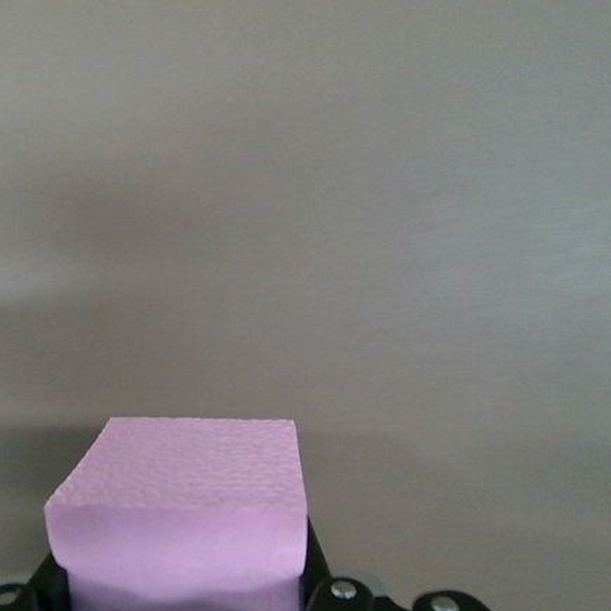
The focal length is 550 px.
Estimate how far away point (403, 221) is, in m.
0.241
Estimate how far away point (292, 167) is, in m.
0.250
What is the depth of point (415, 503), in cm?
23.8
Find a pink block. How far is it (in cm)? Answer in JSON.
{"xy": [176, 523], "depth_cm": 12.0}
